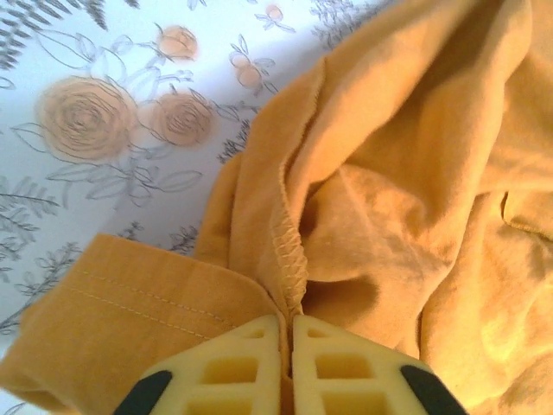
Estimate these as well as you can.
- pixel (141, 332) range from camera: 10 cm.
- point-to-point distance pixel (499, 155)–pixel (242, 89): 13 cm.
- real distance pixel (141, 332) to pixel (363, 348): 7 cm.
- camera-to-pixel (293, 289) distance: 10 cm.
